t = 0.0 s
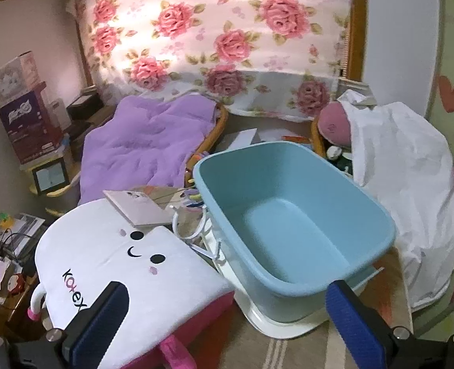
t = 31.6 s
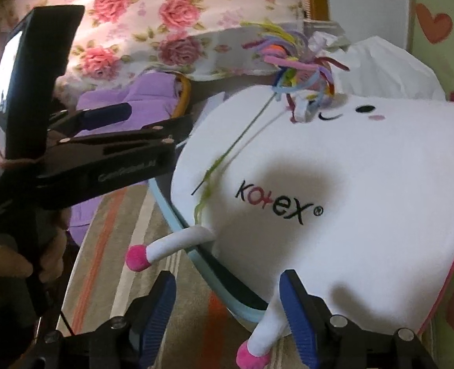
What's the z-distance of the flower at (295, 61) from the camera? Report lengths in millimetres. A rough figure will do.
230 millimeters.
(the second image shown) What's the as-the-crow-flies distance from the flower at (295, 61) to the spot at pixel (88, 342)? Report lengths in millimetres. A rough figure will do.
283 millimeters.
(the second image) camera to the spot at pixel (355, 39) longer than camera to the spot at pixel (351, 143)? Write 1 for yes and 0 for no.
1
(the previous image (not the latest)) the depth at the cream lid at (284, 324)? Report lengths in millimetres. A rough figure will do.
335 millimeters.
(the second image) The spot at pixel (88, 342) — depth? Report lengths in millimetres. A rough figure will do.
64 millimeters.
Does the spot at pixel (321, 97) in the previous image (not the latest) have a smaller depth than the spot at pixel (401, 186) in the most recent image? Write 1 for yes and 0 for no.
0
